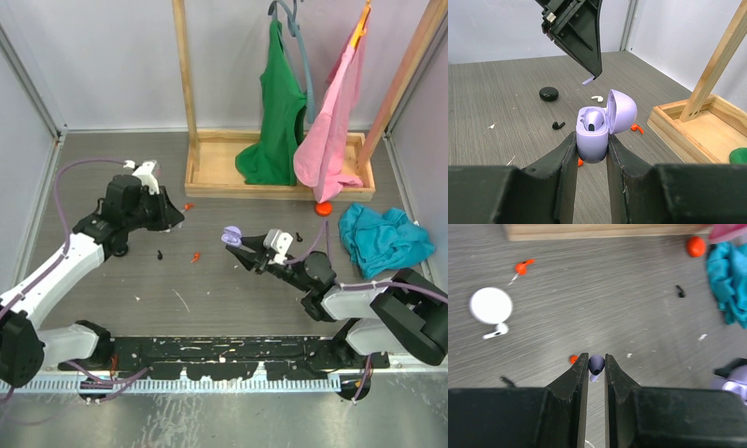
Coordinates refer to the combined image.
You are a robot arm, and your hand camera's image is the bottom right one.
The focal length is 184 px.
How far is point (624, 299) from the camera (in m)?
0.356
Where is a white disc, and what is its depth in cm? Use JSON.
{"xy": [490, 305], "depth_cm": 23.8}
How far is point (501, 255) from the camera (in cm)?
26.1
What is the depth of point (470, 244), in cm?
24.4
